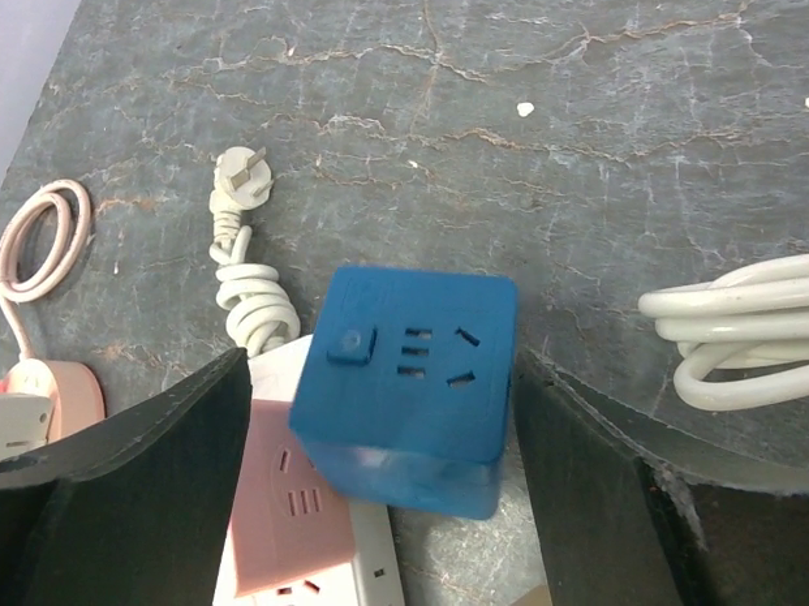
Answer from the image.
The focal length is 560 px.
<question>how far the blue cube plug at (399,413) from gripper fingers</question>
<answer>My estimate: 1.6 cm.</answer>
